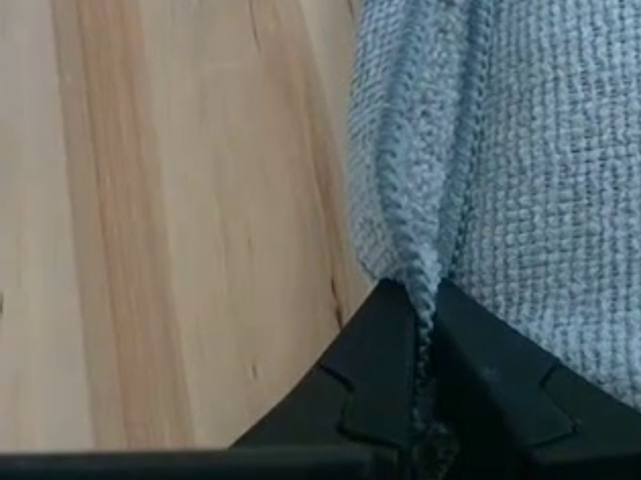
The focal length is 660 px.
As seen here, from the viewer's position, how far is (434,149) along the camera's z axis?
108mm

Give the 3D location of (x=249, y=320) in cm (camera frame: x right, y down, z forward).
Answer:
(-1.4, 1.5, 13.2)

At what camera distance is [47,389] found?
157 millimetres

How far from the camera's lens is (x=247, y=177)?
0.458 ft

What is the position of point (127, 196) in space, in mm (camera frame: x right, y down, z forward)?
(-44, -10, 157)

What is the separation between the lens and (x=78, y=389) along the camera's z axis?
0.152 m

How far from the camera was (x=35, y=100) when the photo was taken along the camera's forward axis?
182 mm

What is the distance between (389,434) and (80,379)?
0.360 feet

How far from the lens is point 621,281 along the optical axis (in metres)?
0.093

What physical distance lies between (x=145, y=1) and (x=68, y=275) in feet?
0.232

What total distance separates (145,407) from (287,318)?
3.8 cm

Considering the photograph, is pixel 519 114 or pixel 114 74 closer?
pixel 519 114

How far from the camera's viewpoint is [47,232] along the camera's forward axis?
0.168 metres

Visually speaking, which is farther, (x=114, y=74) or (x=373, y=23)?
(x=114, y=74)

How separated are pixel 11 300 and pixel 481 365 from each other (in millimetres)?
134

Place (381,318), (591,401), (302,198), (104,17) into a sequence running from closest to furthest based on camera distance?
1. (591,401)
2. (381,318)
3. (302,198)
4. (104,17)

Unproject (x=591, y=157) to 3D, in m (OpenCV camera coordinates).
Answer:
(0.041, -0.013, 0.098)

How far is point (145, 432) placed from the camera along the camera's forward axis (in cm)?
14.0

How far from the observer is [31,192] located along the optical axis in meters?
0.175

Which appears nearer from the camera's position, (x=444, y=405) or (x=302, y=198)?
(x=444, y=405)

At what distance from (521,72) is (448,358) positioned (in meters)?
0.050

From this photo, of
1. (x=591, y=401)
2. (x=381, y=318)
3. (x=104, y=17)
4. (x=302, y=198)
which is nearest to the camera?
(x=591, y=401)

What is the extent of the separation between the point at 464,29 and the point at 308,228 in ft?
0.155
